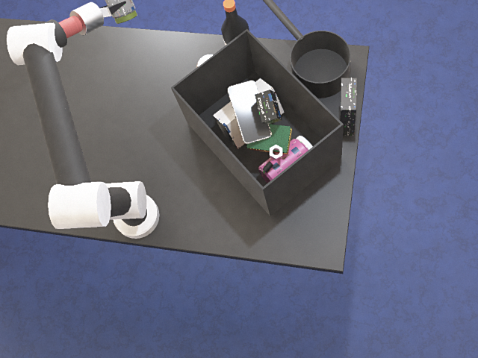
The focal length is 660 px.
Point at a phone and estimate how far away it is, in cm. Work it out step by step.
Position in the image: (248, 112)
Edges: (240, 84), (258, 140)
Size in pixels = √((258 − 240)² + (140 − 84)²) = 59 px
Real size ≈ 15.8 cm
Depth = focal length × real size ÷ size in pixels = 660 × 15.8 ÷ 59 = 176.7 cm
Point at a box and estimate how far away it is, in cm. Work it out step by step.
Position in the image: (268, 107)
Edges: (264, 91), (272, 122)
Size in pixels = √((272 − 264)² + (122 − 91)²) = 32 px
Real size ≈ 8.4 cm
Depth = focal length × real size ÷ size in pixels = 660 × 8.4 ÷ 32 = 173.2 cm
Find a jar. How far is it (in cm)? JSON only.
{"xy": [123, 10], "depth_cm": 176.2}
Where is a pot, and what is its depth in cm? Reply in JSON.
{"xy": [317, 57], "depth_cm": 194.2}
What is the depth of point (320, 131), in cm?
180.8
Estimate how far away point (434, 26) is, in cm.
298.2
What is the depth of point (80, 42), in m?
2.074
